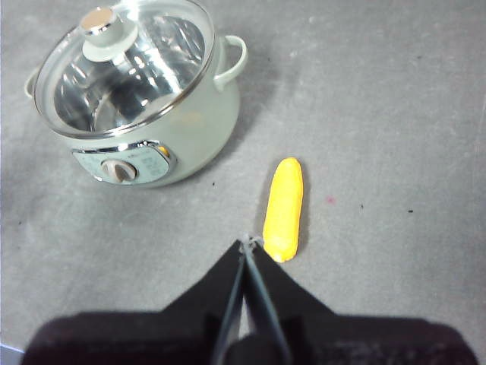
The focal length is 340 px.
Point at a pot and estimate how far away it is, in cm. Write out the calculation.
Position in the image: (163, 137)
Opposite edges: (78, 161), (210, 19)
Apparent size = √((210 − 78)² + (161 − 19)²) = 194 px
True size ≈ 23.4 cm
Depth = focal length × true size ÷ apparent size = 340 × 23.4 ÷ 194 = 41.0 cm
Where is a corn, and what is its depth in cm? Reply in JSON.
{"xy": [285, 207], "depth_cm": 39.5}
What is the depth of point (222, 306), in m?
0.081
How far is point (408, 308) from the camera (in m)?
0.349
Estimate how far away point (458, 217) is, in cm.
38.1
